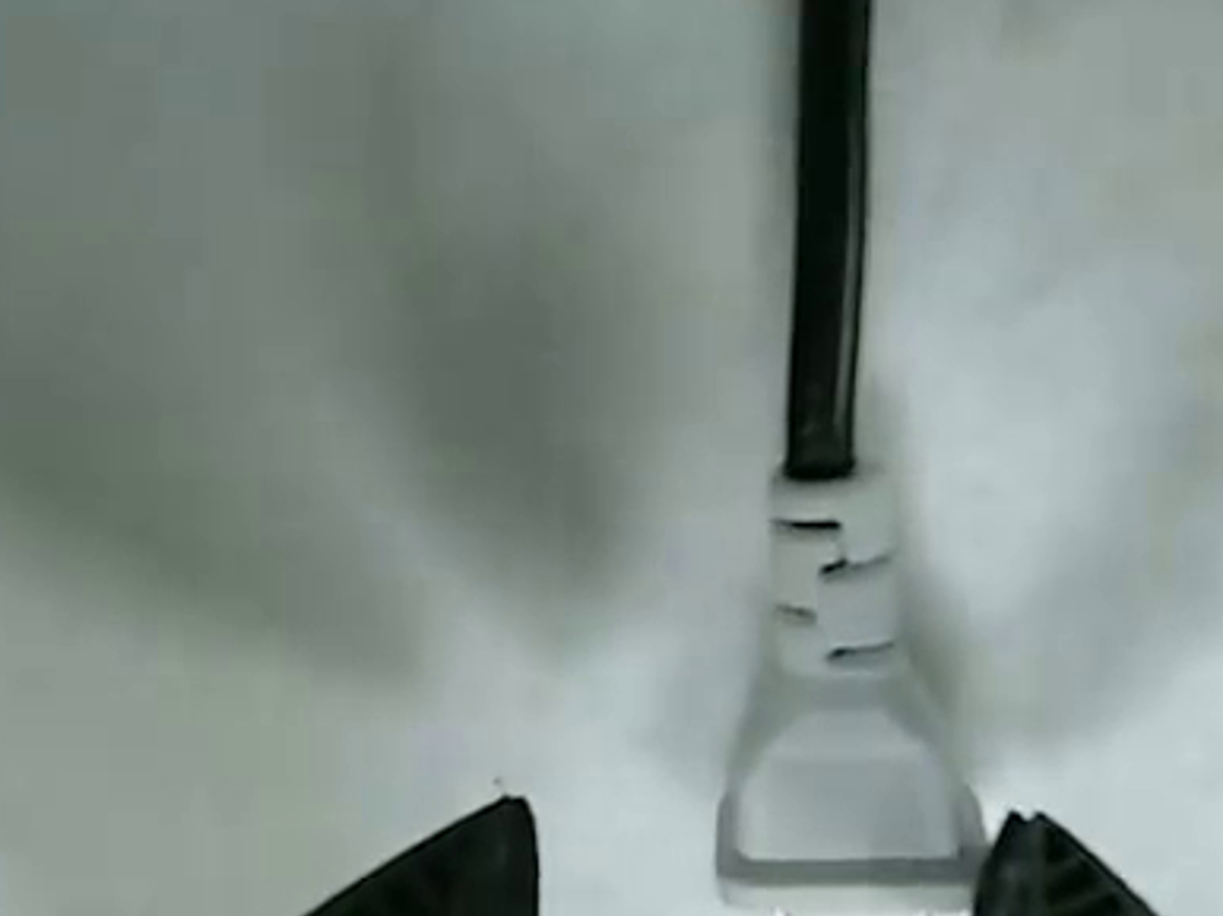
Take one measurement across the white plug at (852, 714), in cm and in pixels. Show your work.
Physical span ≈ 3.9 cm
Opposite edges: (852, 477), (852, 911)
Apparent span = 911 − 477 = 434 px
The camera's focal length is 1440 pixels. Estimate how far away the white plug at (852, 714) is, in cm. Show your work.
Depth = focal length × physical span ÷ apparent span = 1440 × 3.9 ÷ 434 = 12.9 cm
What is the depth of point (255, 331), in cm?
11.7
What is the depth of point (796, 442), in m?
0.12
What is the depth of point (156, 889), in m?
0.15
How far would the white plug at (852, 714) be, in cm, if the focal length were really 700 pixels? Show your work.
Depth = focal length × physical span ÷ apparent span = 700 × 3.9 ÷ 434 = 6.3 cm
